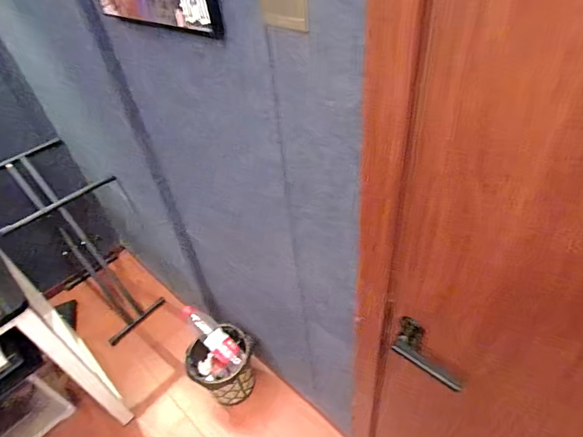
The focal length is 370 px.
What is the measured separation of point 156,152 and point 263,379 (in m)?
1.05

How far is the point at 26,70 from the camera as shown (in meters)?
1.52

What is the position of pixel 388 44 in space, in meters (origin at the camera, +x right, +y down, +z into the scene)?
(0.110, -0.198, 0.419)

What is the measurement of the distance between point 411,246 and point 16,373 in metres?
1.26

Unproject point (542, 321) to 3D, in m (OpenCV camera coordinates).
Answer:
(0.351, 0.144, 0.513)

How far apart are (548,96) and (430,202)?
0.20 m

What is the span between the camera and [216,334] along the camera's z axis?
148.6cm

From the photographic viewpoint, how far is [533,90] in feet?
1.20

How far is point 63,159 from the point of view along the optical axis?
5.633 ft

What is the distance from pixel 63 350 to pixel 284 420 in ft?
2.98

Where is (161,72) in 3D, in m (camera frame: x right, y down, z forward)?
(-0.299, -0.337, 0.849)

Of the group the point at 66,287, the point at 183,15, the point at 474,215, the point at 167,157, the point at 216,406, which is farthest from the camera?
the point at 66,287

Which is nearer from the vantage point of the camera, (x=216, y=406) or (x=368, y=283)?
(x=368, y=283)

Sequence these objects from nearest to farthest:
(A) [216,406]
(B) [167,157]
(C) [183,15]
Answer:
(C) [183,15] → (B) [167,157] → (A) [216,406]

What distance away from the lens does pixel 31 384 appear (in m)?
1.52

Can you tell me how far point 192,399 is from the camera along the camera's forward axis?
1.57 meters

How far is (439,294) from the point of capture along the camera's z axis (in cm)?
62.5

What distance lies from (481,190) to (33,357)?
1.35 m

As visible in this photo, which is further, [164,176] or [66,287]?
[66,287]

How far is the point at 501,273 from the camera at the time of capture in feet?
1.68

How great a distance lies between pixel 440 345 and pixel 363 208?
12.49 inches

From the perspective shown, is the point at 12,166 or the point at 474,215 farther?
the point at 12,166

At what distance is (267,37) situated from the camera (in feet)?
1.84
